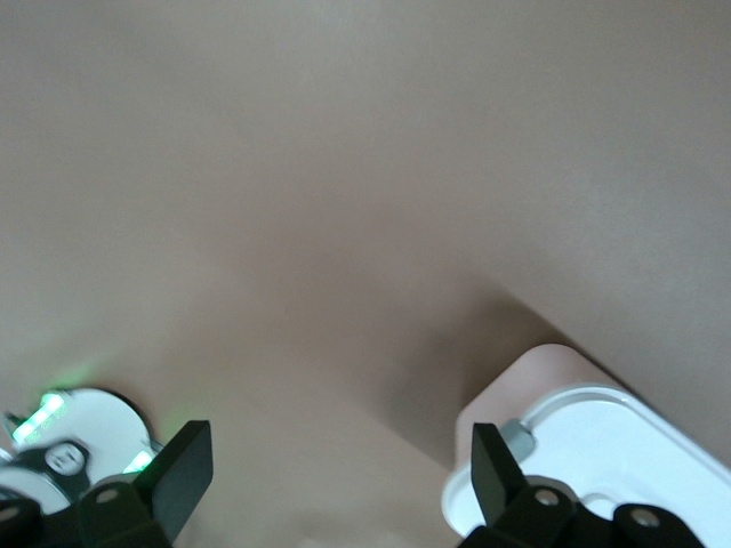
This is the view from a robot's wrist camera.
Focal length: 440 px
1. I'm checking: point (636, 436) further than 98 centimetres from the camera? (yes/no)
no
2. Along the viewing direction, how far away is point (524, 451) in centimetres? No need to be exact.
The camera is 43 centimetres from point (524, 451).
3. Which is the more distant of point (252, 107) and point (152, 528)?
Point (252, 107) is further.
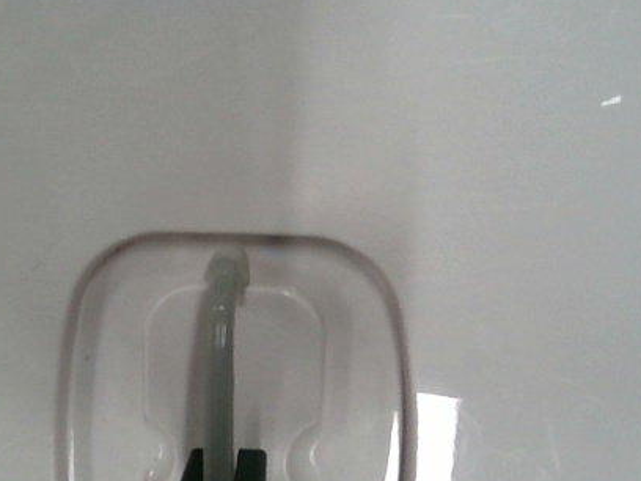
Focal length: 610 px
4. I'm checking: point (110, 428) further than 12 centimetres from the camera? (yes/no)
yes
5. Along the viewing direction, how far away is point (313, 98) in centimetres? No need to be exact.
The camera is 17 centimetres from point (313, 98).
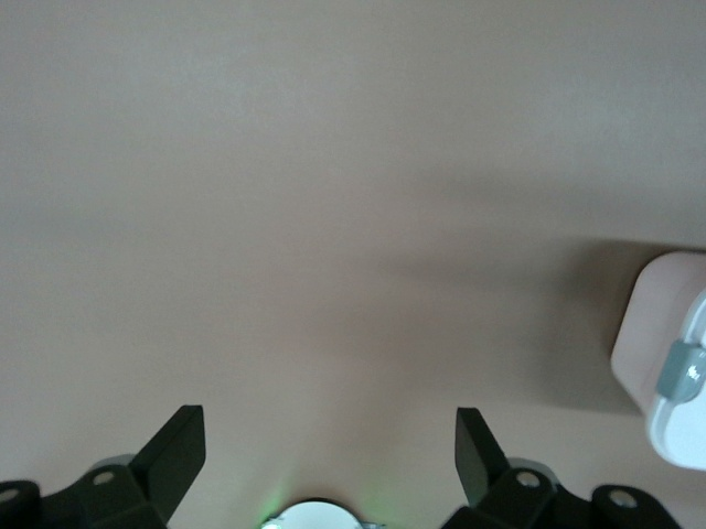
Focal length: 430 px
6. I'm checking: point (76, 265) further than 30 centimetres from the camera? (yes/no)
yes
7. Along the viewing direction, how far away is point (631, 257) in centimetres? No need to be exact.
The camera is 55 centimetres from point (631, 257).
